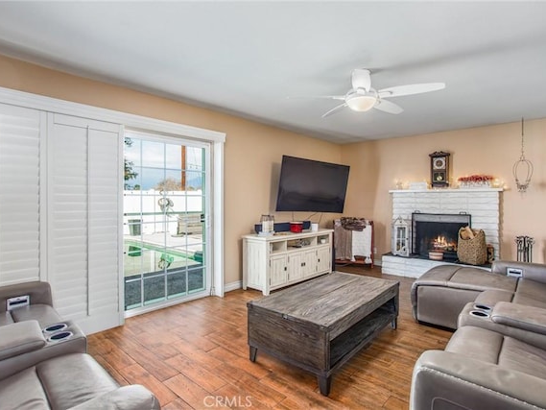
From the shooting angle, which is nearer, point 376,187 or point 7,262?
point 7,262

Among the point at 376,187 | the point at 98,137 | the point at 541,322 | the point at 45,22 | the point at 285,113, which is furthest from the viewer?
the point at 376,187

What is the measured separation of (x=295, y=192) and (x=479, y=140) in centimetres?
304

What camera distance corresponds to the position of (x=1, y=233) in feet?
7.95

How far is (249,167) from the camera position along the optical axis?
443 cm

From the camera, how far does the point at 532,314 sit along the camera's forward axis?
1832 mm

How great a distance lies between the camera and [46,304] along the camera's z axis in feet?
7.39

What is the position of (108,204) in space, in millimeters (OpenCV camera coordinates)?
(-1605, -10, 2999)

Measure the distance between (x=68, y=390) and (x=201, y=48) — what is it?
2.27 m

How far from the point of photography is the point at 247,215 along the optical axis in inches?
174

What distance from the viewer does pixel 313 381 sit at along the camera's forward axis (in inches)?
82.3

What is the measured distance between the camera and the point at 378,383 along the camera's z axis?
6.75 feet

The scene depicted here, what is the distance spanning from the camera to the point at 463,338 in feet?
5.81

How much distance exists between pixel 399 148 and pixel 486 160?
1.38 metres

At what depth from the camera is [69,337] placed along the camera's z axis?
1642mm

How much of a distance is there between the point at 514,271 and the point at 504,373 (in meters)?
2.42

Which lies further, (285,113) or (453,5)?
(285,113)

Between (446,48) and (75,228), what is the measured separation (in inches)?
137

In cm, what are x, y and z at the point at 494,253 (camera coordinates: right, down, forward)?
(336, 73, 448)

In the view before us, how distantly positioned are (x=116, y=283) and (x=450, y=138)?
17.3ft

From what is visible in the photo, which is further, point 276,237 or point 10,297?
point 276,237

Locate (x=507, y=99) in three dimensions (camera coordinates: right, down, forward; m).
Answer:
(2.70, -1.22, 3.40)

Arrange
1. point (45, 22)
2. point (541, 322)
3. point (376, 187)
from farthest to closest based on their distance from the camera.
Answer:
point (376, 187)
point (45, 22)
point (541, 322)
